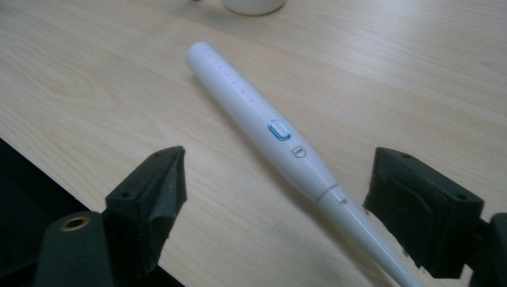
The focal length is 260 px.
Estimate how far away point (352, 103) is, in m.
0.20
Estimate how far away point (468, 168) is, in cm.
16.4
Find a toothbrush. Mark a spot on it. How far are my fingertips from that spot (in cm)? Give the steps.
Where the fingertips would meet: pixel (273, 163), depth ≈ 11.2 cm
Toothbrush: pixel (291, 154), depth ≈ 14.6 cm
Forward = object depth − fingertip depth = 14.6 − 11.2 = 3.4 cm
Right of the fingertips ≈ 1.3 cm
Down from the fingertips ≈ -0.2 cm
Distance = √(forward² + right² + down²) = √(3.4² + 1.3² + (-0.2)²) = 3.6 cm
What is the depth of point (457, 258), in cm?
6.8
